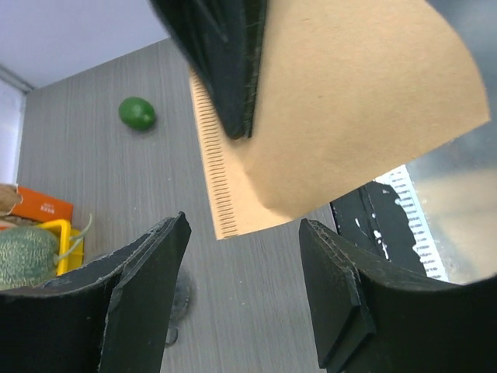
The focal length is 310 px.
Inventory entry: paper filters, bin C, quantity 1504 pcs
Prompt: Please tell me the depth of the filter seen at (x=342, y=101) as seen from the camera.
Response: ~0.110m

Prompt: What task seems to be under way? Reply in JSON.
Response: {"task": "handling a tan paper piece with a gripper"}

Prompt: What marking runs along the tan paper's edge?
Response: Short crimped ridges

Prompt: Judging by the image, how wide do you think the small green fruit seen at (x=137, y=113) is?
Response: ~0.078m

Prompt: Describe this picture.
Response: Black gripper fingers are around a tan paper piece with a crimped edge, above a grey surface with a small green object and a yellow container holding other items.

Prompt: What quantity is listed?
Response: The listed quantity is 1504 pcs.

